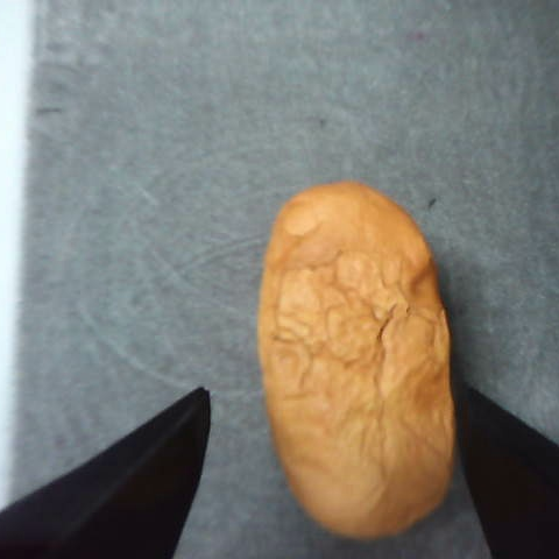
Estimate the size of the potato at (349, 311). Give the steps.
True size ~ 8.6 cm
Endpoints: (331, 184), (381, 536)
Apparent size = sqrt((381 - 331)**2 + (536 - 184)**2) = 356 px
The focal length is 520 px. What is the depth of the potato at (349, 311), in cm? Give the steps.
Distance = focal length * true size / apparent size = 520 * 8.6 / 356 = 12.6 cm
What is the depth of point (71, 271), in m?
0.178
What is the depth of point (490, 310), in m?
0.176
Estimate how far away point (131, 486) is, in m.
0.083
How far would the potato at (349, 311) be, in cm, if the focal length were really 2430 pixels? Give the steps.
Distance = focal length * true size / apparent size = 2430 * 8.6 / 356 = 58.7 cm
